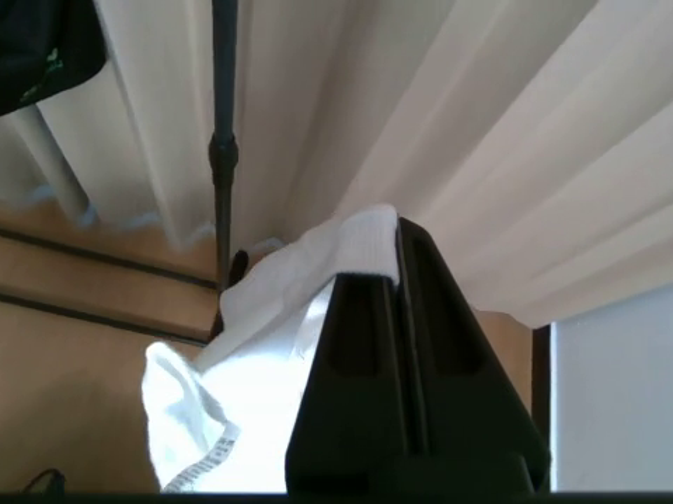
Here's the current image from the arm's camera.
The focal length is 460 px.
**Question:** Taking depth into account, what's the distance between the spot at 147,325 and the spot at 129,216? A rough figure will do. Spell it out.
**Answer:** thirty centimetres

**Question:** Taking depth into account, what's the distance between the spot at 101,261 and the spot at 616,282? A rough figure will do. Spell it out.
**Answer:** one hundred thirty-two centimetres

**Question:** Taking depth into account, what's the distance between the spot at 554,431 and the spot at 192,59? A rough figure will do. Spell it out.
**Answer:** one hundred twenty-eight centimetres

